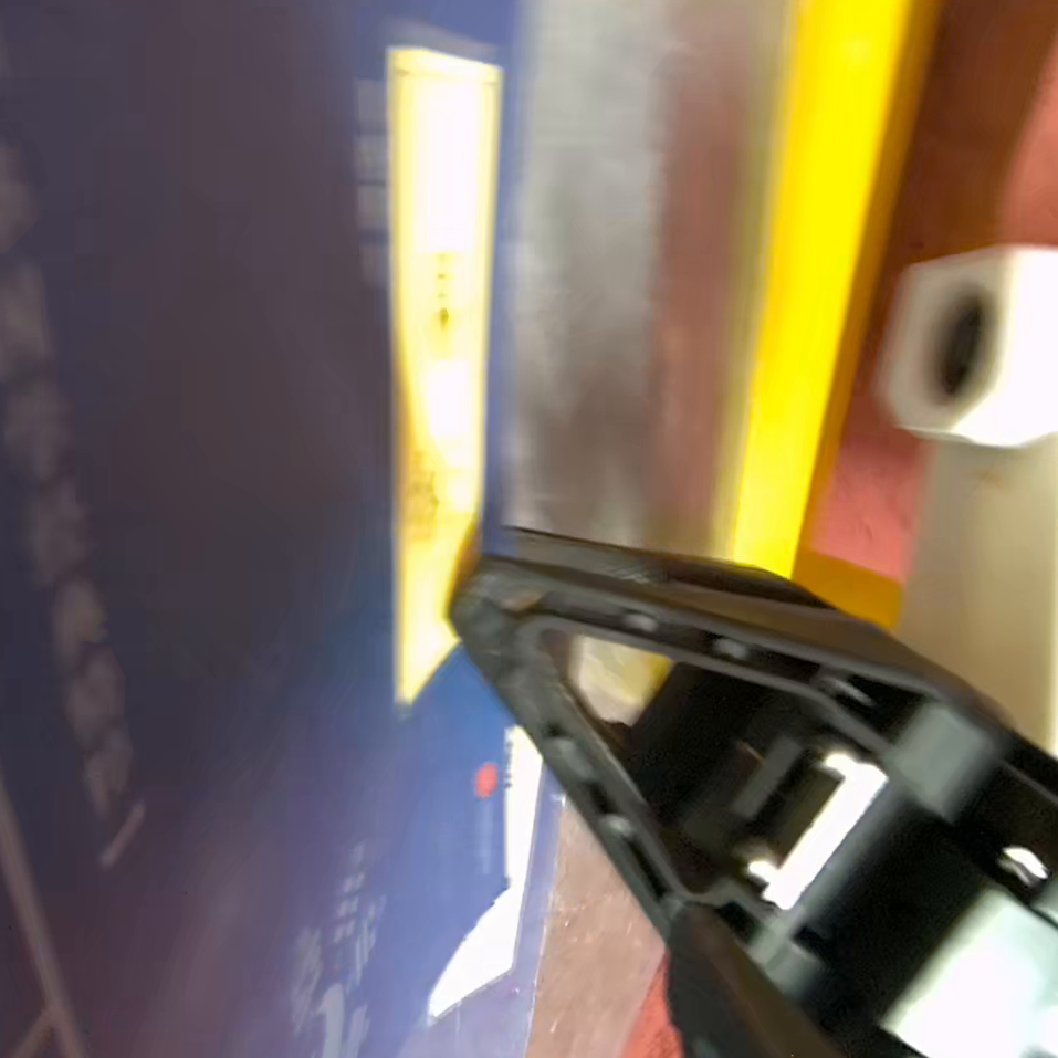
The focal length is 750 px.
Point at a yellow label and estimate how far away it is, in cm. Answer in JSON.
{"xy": [440, 93], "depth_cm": 11.9}
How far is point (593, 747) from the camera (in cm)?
14.4
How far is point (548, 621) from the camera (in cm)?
14.1
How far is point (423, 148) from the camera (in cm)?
11.9
